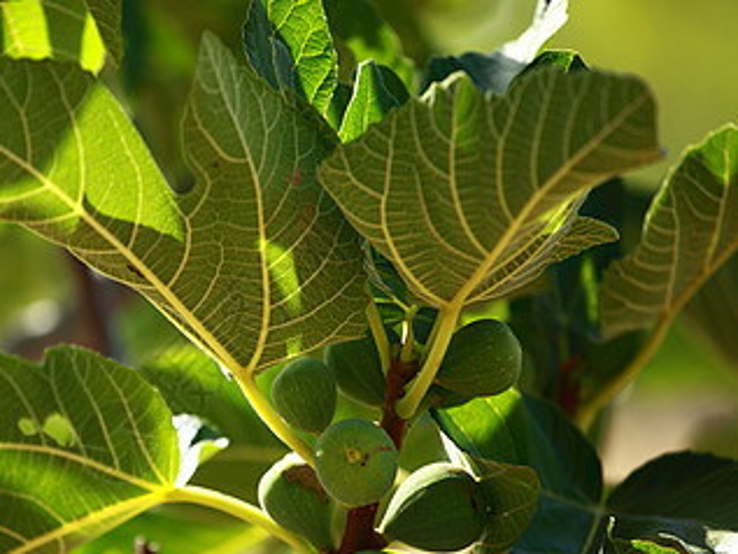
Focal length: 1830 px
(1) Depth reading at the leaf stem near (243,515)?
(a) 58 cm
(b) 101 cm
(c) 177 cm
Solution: (a)
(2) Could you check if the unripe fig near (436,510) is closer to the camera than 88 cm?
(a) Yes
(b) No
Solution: (a)
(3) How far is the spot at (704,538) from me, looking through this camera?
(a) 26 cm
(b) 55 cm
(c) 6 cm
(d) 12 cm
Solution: (b)
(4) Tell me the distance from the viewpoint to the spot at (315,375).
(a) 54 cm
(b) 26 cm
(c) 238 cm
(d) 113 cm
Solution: (a)
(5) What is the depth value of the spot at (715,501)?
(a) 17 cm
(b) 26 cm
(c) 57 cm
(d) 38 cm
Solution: (c)
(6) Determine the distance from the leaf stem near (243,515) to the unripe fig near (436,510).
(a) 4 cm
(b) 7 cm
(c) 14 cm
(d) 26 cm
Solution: (b)
